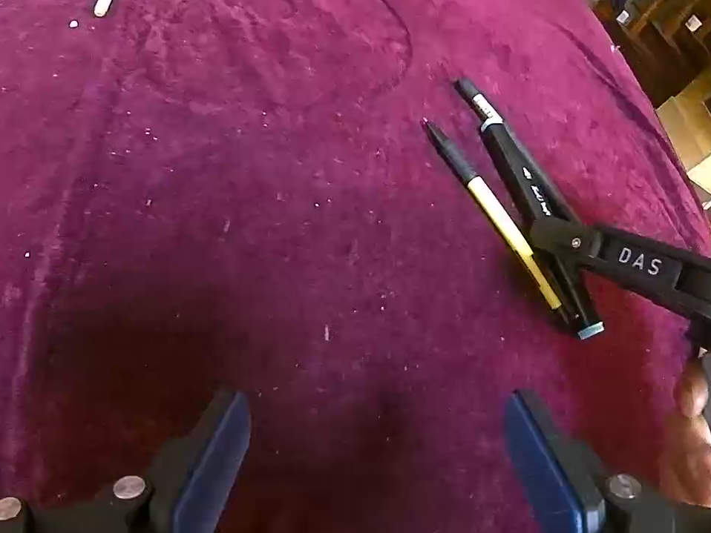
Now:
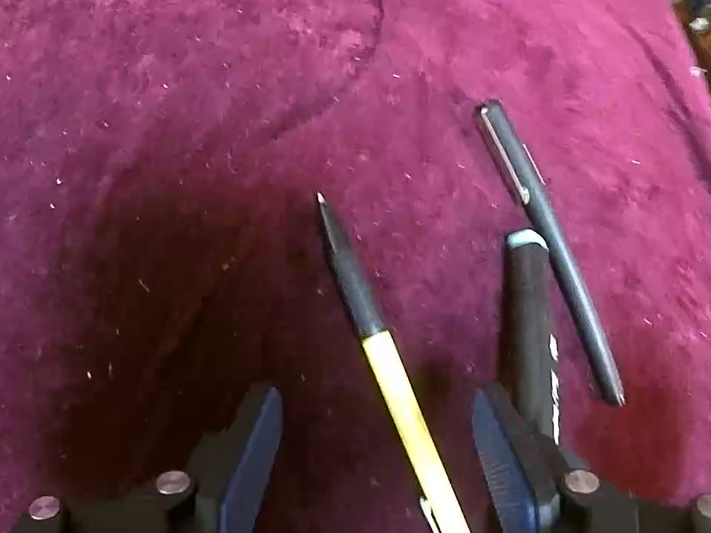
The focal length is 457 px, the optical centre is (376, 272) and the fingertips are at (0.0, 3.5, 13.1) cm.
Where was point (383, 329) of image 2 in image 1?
[475, 176]
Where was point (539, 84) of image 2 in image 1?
[506, 66]
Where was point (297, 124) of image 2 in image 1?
[387, 91]
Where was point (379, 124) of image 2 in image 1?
[428, 90]
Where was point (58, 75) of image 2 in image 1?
[237, 60]
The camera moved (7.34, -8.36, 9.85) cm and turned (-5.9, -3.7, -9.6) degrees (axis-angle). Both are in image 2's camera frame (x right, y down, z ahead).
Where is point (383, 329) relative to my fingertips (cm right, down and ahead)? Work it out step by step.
Match in image 1: (475, 176)
Lens distortion: small
With the camera's turn undone = (475, 176) rotated by (5.9, 3.7, 9.6) degrees = (529, 145)
Parallax in y = 145 - 329 = -184 px
Pixels from centre = 145 - 272 = -127 px
Depth = (focal length × move down - pixels from centre × move ahead) / parallax = (457 × (-8.36) - (-127) × 9.85) / (-184) = (-3820.52 - (-1250.95)) / (-184) = -2569.57 / (-184) = 14.0 cm
Right of the camera = (x - centre x) × depth / focal length = (383 - 376) × 14.0 / 457 = 0.2 cm
Down from the camera = (y - centre y) × depth / focal length = (329 - 272) × 14.0 / 457 = 1.7 cm
From the fingertips = (right, down, depth) - fingertips = (0.2, 1.7, 14.0) - (0.0, 3.5, 13.1) = (0.2, -1.8, 0.9) cm
Between the fingers? maybe
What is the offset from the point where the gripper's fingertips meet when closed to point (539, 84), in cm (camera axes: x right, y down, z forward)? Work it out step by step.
Match in image 1: (506, 66)
Lens distortion: too large to triangulate
Depth by eye ≈ 22.0 cm
Right of the camera ≈ 8.8 cm
Down from the camera ≈ -10.2 cm
From the fingertips = (right, down, depth) - fingertips = (8.8, -10.2, 22.0) - (0.0, 3.5, 13.1) = (8.8, -13.7, 8.9) cm
Between the fingers? no
